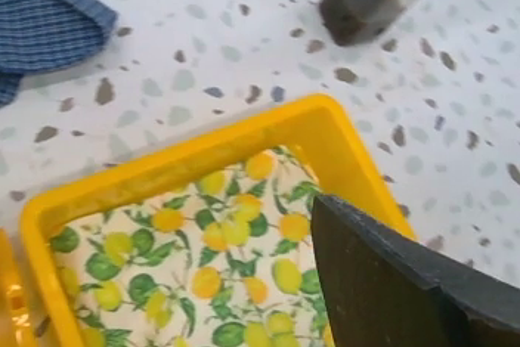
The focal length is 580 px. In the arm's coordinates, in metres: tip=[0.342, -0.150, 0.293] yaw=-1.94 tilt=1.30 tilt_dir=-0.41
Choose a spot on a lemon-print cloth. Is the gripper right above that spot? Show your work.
Lemon-print cloth: at (192, 282)
Going straight down, the gripper lands at: (92, 316)
Gap right in the picture: about 0.067 m
Gap up in the picture: about 0.023 m
Picture right, in the arm's axes = (cos(yaw), sin(yaw)) = (cos(-1.94), sin(-1.94)) = (-0.361, -0.933)
Picture up, in the arm's axes = (-sin(yaw), cos(yaw)) = (0.933, -0.361)
Move = gap right * picture right + gap up * picture up = 0.067 * (-0.361, -0.933) + 0.023 * (0.933, -0.361) = (-0.003, -0.071) m
Target = tip + move = (0.342, -0.150) + (-0.003, -0.071) = (0.339, -0.221) m
Distance to move = sqrt((-0.003)^2 + (-0.071)^2) = 0.071 m
Lined up (within 0.02 m)? 0.071 >= 0.02, so no
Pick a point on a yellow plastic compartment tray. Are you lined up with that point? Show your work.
Yellow plastic compartment tray: at (310, 126)
Going straight down, the gripper lands at: (92, 316)
Gap right in the picture: about 0.157 m
Gap up in the picture: about 0.138 m
Picture right, in the arm's axes = (cos(yaw), sin(yaw)) = (cos(-1.94), sin(-1.94)) = (-0.361, -0.933)
Picture up, in the arm's axes = (-sin(yaw), cos(yaw)) = (0.933, -0.361)
Move = gap right * picture right + gap up * picture up = 0.157 * (-0.361, -0.933) + 0.138 * (0.933, -0.361) = (0.072, -0.196) m
Target = tip + move = (0.342, -0.150) + (0.072, -0.196) = (0.414, -0.346) m
Distance to move = sqrt(0.072^2 + (-0.196)^2) = 0.209 m
Lined up (within 0.02 m)? 0.209 >= 0.02, so no
